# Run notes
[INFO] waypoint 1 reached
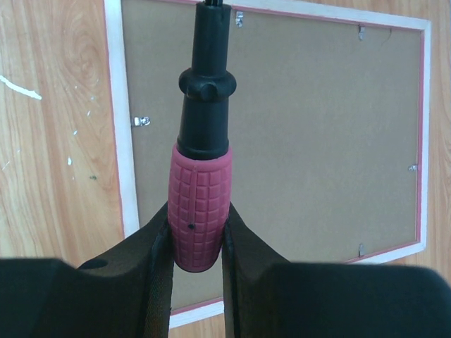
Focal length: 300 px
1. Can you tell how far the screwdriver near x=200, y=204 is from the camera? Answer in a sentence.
In camera coordinates, the screwdriver near x=200, y=204 has a depth of 9.8 centimetres.
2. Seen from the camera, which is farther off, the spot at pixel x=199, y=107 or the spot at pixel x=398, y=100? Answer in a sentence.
Between the spot at pixel x=199, y=107 and the spot at pixel x=398, y=100, the object deeper in the scene is the spot at pixel x=398, y=100.
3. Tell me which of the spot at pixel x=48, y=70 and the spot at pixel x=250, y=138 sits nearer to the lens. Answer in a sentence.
Weighing the spot at pixel x=48, y=70 against the spot at pixel x=250, y=138 for camera distance, the nearer is the spot at pixel x=48, y=70.
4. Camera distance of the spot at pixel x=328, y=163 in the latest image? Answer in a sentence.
From the lens, the spot at pixel x=328, y=163 in the latest image is about 38.2 centimetres away.
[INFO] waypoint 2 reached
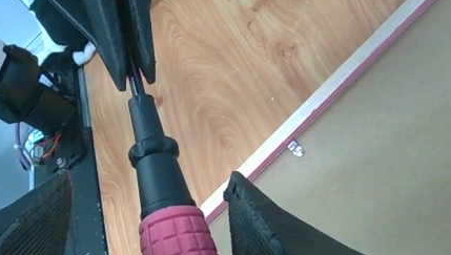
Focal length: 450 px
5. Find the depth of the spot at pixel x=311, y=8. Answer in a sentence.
From where the picture was taken, the spot at pixel x=311, y=8 is about 47.6 centimetres away.
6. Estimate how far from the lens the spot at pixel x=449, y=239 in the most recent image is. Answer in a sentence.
From the lens, the spot at pixel x=449, y=239 in the most recent image is about 30.1 centimetres away.
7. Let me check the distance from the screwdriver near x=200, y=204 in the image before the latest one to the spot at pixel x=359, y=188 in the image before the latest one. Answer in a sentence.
The vector from the screwdriver near x=200, y=204 in the image before the latest one to the spot at pixel x=359, y=188 in the image before the latest one has a length of 36.2 centimetres.
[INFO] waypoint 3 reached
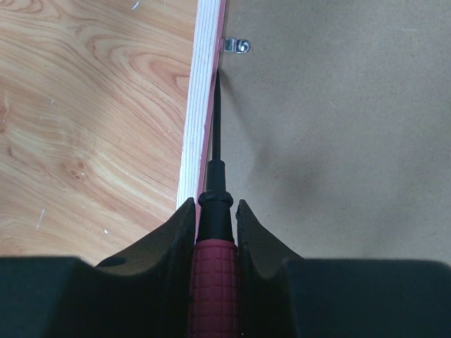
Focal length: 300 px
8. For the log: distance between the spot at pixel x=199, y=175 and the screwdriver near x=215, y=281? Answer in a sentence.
A straight line from the spot at pixel x=199, y=175 to the screwdriver near x=215, y=281 would be 10.7 centimetres long.
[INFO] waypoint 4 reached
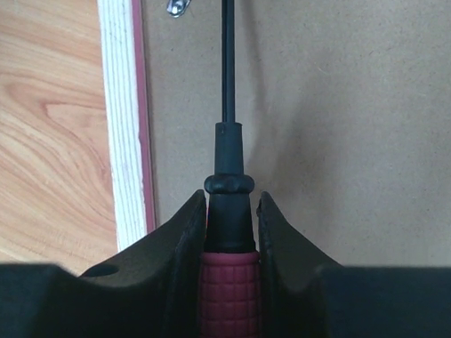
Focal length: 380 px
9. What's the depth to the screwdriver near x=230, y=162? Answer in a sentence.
The screwdriver near x=230, y=162 sits 12.6 centimetres from the camera.
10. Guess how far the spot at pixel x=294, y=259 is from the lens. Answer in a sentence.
From the lens, the spot at pixel x=294, y=259 is about 8.3 centimetres away.
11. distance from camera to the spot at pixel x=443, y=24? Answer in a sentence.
The spot at pixel x=443, y=24 sits 13.0 centimetres from the camera.
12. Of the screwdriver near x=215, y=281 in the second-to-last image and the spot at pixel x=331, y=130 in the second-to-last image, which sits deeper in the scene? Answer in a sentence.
Of the two, the screwdriver near x=215, y=281 in the second-to-last image and the spot at pixel x=331, y=130 in the second-to-last image, the farther is the spot at pixel x=331, y=130 in the second-to-last image.
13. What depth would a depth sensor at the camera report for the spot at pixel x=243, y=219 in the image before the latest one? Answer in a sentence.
In camera coordinates, the spot at pixel x=243, y=219 in the image before the latest one has a depth of 11.6 centimetres.
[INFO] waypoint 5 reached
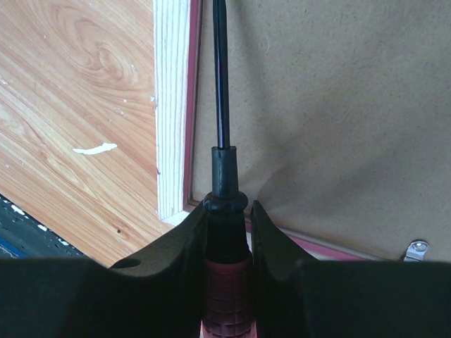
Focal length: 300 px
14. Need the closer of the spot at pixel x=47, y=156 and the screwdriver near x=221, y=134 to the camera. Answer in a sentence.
Of the spot at pixel x=47, y=156 and the screwdriver near x=221, y=134, the camera is closer to the screwdriver near x=221, y=134.
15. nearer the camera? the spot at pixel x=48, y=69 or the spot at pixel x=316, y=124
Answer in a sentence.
In the comparison between the spot at pixel x=48, y=69 and the spot at pixel x=316, y=124, the closer to the camera is the spot at pixel x=316, y=124.
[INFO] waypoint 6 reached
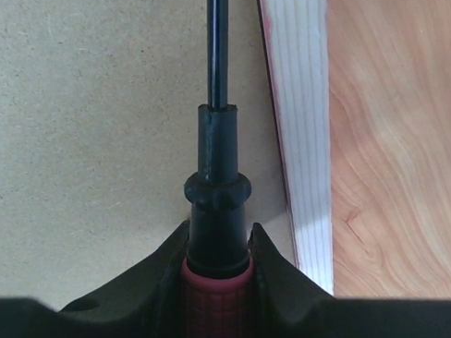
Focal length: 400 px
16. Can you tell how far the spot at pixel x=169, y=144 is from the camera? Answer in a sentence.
The camera is separated from the spot at pixel x=169, y=144 by 12.6 centimetres.
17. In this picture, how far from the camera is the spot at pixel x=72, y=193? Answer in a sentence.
Along the camera's viewing axis, the spot at pixel x=72, y=193 is 13.5 centimetres out.
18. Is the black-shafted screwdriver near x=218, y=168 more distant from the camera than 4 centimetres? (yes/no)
yes
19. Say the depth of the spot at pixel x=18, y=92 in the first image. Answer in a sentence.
Relative to the camera, the spot at pixel x=18, y=92 in the first image sits at a depth of 24.3 centimetres.
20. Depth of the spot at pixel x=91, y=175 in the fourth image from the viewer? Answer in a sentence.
The depth of the spot at pixel x=91, y=175 in the fourth image is 18.7 centimetres.
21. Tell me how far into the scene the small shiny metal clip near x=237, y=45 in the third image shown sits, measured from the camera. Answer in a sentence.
Looking through the camera, the small shiny metal clip near x=237, y=45 in the third image shown is about 18.2 centimetres away.
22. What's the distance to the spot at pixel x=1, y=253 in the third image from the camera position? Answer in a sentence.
The spot at pixel x=1, y=253 in the third image is at a depth of 29.8 centimetres.
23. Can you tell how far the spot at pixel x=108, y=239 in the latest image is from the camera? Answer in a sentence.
In camera coordinates, the spot at pixel x=108, y=239 in the latest image has a depth of 15.2 centimetres.
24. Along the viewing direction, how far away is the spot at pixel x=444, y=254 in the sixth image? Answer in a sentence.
The spot at pixel x=444, y=254 in the sixth image appears at a camera distance of 20.1 centimetres.
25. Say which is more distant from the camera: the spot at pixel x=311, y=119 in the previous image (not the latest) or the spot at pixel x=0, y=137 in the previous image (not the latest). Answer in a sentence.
Of the spot at pixel x=311, y=119 in the previous image (not the latest) and the spot at pixel x=0, y=137 in the previous image (not the latest), the one sitting further away is the spot at pixel x=0, y=137 in the previous image (not the latest).
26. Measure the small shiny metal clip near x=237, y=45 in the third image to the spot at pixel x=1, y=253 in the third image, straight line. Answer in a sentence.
Going straight from the small shiny metal clip near x=237, y=45 in the third image to the spot at pixel x=1, y=253 in the third image covers 29.9 centimetres.
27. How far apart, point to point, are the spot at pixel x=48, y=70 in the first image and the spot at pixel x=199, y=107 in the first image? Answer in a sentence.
As the crow flies, the spot at pixel x=48, y=70 in the first image to the spot at pixel x=199, y=107 in the first image is 23.2 centimetres.
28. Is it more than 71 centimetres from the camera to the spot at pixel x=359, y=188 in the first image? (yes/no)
no
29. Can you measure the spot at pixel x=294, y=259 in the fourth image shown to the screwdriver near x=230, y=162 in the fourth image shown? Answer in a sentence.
The straight-line distance between the spot at pixel x=294, y=259 in the fourth image shown and the screwdriver near x=230, y=162 in the fourth image shown is 5.0 centimetres.
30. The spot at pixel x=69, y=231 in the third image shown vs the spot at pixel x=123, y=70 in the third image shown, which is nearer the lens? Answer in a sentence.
Between the spot at pixel x=69, y=231 in the third image shown and the spot at pixel x=123, y=70 in the third image shown, the one closer to the camera is the spot at pixel x=123, y=70 in the third image shown.
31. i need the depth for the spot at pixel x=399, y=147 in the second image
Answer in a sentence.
From the look of it, the spot at pixel x=399, y=147 in the second image is 34.7 centimetres from the camera.
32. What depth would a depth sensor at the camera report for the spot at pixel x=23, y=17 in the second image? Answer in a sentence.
The z-distance from the camera to the spot at pixel x=23, y=17 in the second image is 84.1 centimetres.
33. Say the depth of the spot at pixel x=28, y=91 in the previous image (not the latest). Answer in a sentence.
The spot at pixel x=28, y=91 in the previous image (not the latest) is at a depth of 17.5 centimetres.
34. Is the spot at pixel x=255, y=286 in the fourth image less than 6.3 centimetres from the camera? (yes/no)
no
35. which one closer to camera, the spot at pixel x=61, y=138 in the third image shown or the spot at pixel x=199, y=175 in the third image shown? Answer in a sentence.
The nearer to the camera, of the spot at pixel x=61, y=138 in the third image shown and the spot at pixel x=199, y=175 in the third image shown, is the spot at pixel x=199, y=175 in the third image shown.
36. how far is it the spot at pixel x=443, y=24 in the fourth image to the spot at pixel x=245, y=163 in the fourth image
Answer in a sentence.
A straight line from the spot at pixel x=443, y=24 in the fourth image to the spot at pixel x=245, y=163 in the fourth image would be 9.0 centimetres long.
